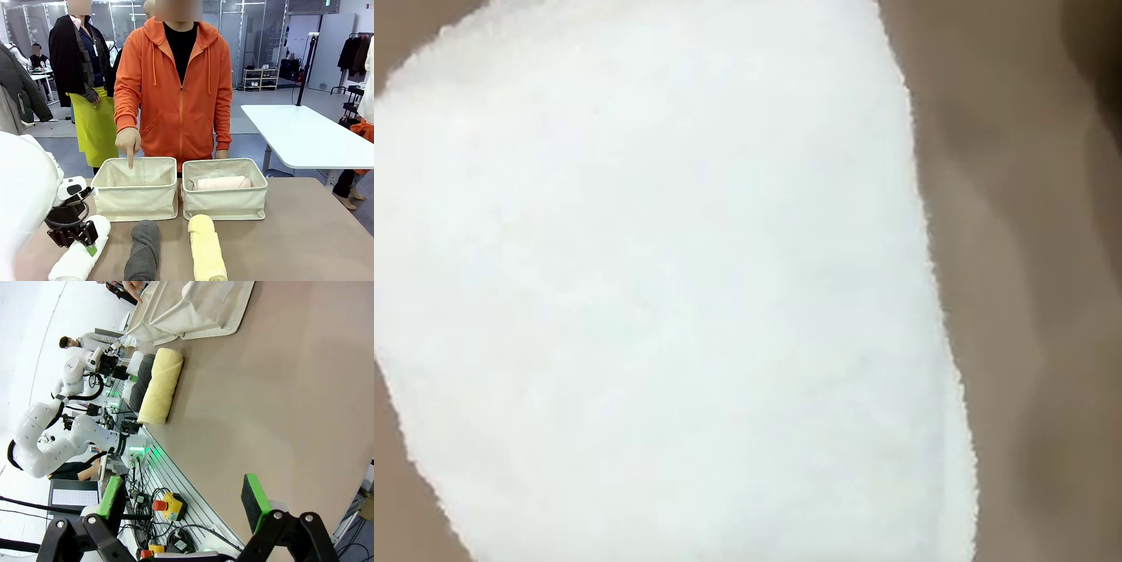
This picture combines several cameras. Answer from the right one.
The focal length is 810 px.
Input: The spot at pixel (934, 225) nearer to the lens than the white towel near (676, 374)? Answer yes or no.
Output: no
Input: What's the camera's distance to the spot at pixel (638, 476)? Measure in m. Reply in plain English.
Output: Relative to the camera, the spot at pixel (638, 476) sits at a depth of 0.081m.
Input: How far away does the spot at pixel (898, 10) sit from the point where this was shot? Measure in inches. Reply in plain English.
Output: Relative to the camera, the spot at pixel (898, 10) sits at a depth of 6.3in.
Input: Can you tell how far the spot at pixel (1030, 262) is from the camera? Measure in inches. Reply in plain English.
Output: Seen from the camera, the spot at pixel (1030, 262) lies at a depth of 7.2in.
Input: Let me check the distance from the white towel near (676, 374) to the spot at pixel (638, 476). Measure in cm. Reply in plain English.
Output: Going straight from the white towel near (676, 374) to the spot at pixel (638, 476) covers 1.2cm.
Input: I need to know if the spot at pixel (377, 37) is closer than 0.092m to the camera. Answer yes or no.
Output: no
